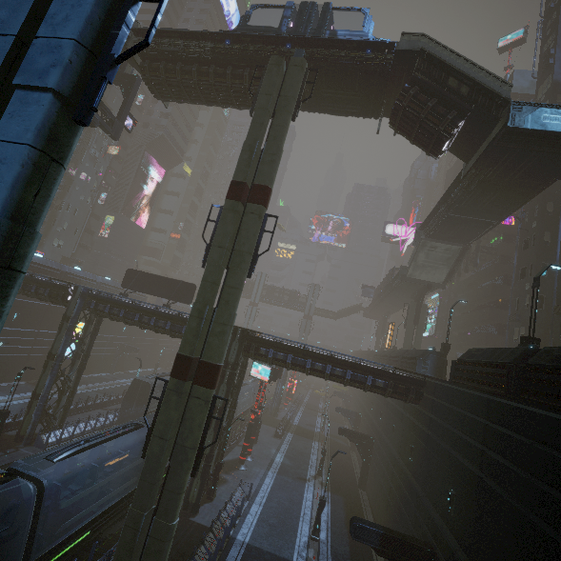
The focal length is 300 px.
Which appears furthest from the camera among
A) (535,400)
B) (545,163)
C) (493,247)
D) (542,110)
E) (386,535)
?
(493,247)

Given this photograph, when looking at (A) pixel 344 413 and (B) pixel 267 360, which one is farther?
(A) pixel 344 413

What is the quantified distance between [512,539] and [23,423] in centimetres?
2937

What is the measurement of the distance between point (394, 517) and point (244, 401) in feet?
86.6

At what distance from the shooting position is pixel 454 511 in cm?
1288

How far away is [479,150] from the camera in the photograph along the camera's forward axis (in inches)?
743

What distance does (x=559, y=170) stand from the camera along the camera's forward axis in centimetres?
1873

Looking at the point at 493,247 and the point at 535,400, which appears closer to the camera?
the point at 535,400

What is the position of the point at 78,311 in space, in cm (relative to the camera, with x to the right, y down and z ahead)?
(-1592, 248, 2405)

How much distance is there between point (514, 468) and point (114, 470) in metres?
17.4

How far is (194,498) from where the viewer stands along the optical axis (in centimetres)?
1971

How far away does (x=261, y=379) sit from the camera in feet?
94.5

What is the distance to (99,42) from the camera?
4.89 m

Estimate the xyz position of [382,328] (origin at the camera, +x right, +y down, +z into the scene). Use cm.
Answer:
(2174, 1018, 6518)

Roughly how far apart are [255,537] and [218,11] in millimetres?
94605

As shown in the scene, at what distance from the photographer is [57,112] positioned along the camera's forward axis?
4589mm

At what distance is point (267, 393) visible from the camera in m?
72.2

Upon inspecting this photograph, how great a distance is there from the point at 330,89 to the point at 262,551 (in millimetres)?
29446

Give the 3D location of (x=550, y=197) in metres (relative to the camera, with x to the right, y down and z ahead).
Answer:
(25.30, -7.76, 28.45)

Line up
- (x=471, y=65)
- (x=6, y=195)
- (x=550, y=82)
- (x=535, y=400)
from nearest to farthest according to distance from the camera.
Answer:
(x=6, y=195) → (x=535, y=400) → (x=471, y=65) → (x=550, y=82)

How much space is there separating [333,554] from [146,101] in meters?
77.0

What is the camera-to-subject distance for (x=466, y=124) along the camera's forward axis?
60.3 feet
